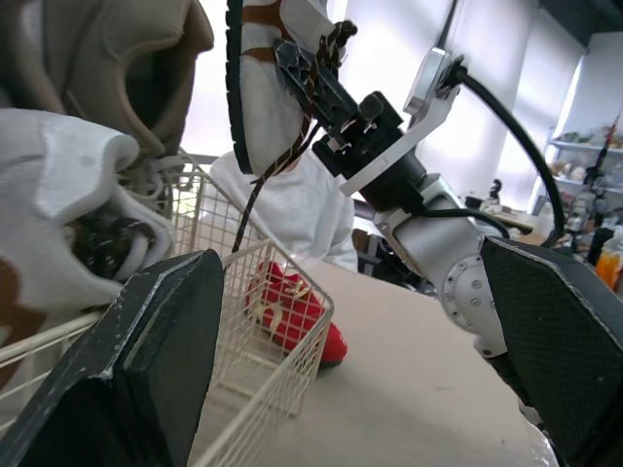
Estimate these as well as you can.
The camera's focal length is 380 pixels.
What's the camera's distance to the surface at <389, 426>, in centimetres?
About 33.4 centimetres.
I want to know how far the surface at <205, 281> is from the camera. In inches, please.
About 3.3 inches.
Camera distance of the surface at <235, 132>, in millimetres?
About 233 millimetres.
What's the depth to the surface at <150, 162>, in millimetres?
About 232 millimetres.
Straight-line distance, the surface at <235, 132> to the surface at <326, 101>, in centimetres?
About 5.9 centimetres.
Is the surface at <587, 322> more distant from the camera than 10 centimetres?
No.
